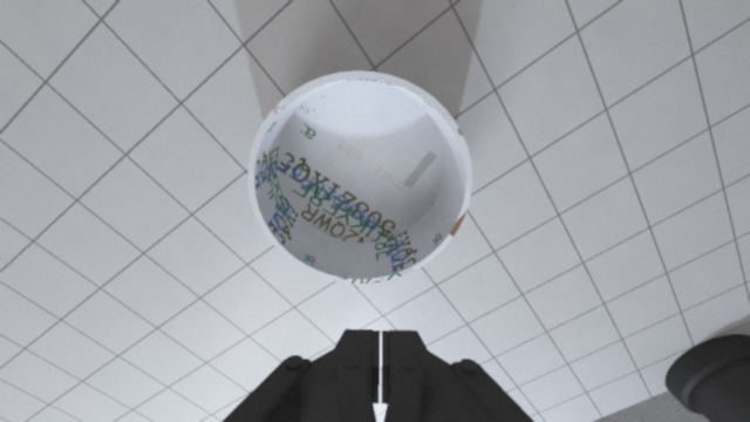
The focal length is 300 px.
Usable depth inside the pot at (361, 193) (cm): 4 cm
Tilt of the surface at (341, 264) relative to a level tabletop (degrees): 89 deg
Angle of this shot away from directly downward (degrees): 24 deg
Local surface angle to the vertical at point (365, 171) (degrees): 90 deg
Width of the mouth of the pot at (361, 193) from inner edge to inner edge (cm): 11 cm
